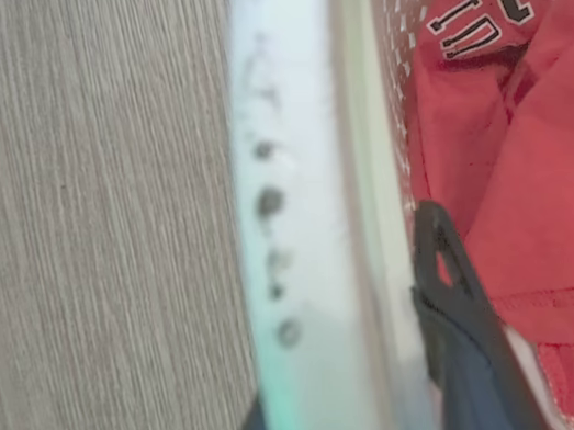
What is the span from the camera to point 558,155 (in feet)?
0.45

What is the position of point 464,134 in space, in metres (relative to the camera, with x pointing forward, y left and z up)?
(0.168, -0.058, 0.026)

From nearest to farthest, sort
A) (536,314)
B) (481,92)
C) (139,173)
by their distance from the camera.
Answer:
(536,314) < (481,92) < (139,173)

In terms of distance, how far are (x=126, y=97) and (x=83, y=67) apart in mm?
22

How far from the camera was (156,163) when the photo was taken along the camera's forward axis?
24.5 centimetres

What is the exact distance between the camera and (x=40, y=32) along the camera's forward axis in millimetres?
247

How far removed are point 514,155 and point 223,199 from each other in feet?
0.45

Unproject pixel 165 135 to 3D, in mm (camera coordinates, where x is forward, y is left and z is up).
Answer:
(243, 51, 35)

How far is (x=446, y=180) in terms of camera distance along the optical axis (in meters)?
0.17

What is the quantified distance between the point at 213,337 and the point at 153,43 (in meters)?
0.13

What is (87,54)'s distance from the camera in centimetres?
24.5

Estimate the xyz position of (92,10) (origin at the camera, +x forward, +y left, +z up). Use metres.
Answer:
(0.243, 0.083, 0.089)

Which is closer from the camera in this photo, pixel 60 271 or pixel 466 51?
pixel 466 51

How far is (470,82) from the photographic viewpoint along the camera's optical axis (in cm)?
17.1

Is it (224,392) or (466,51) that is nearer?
(466,51)

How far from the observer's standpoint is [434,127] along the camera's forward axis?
0.17m

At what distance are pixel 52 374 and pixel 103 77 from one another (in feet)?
0.43

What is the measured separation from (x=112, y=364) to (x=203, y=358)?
0.04 m

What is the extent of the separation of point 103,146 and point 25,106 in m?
0.04

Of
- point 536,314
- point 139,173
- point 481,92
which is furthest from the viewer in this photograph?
point 139,173

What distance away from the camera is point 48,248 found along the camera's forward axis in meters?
0.26

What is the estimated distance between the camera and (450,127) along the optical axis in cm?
16.7
